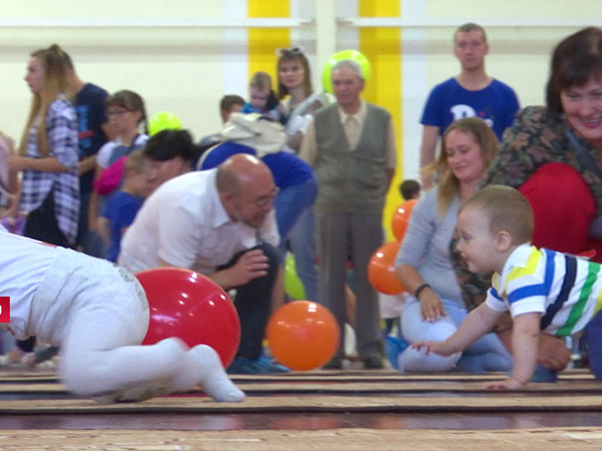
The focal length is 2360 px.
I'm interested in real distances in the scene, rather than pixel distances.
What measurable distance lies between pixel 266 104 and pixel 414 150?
7152mm

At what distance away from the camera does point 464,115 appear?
429 inches

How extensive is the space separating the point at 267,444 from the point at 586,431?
0.54m

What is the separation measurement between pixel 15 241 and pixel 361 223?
21.1ft

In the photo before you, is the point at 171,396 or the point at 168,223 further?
the point at 168,223

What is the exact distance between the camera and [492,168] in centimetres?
654

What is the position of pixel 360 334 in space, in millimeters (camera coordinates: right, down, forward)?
(276, 503, 10902)

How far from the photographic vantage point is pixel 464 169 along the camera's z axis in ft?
28.0

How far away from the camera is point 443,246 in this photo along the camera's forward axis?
28.6ft

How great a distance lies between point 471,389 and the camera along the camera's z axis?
5516 mm

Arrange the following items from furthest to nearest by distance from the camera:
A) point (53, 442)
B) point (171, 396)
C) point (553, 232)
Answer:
point (553, 232)
point (171, 396)
point (53, 442)

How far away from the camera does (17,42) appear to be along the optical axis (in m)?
19.2

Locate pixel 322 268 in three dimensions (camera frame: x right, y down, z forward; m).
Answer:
(0.10, 0.20, 11.02)

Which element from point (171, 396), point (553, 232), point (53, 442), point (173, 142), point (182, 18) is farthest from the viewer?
point (182, 18)

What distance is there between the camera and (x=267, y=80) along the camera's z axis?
1211 centimetres

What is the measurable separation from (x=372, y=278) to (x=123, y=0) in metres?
9.35

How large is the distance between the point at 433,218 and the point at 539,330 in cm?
318

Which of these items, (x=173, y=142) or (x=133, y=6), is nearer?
(x=173, y=142)

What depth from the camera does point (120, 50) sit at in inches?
760

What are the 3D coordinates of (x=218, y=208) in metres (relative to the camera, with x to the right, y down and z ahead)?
(-0.28, -0.06, 8.01)

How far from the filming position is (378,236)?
11.1m

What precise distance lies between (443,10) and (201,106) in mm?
2169

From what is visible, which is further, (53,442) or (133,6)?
(133,6)
